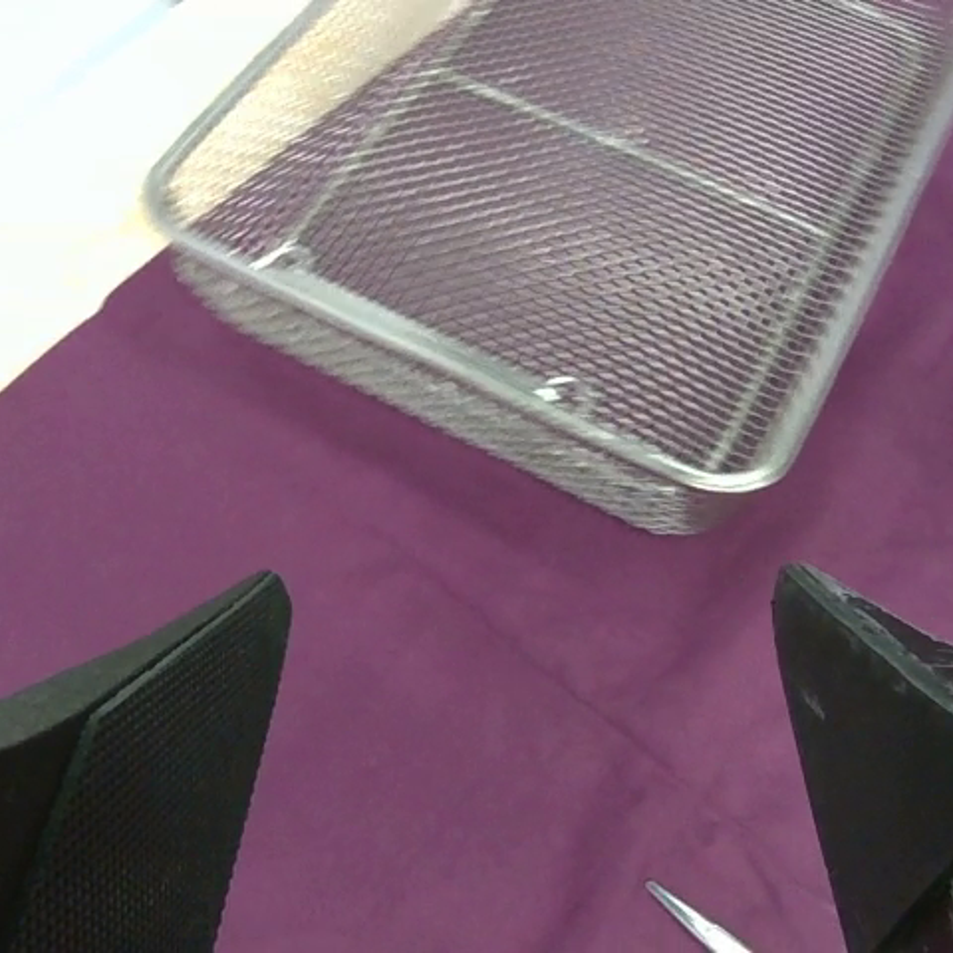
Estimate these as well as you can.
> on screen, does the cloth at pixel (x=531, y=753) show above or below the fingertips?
below
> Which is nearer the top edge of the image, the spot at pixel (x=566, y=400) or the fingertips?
the spot at pixel (x=566, y=400)
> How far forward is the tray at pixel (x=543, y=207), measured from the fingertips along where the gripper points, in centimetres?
26.6 centimetres
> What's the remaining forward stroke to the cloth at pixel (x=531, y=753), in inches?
1.4 inches
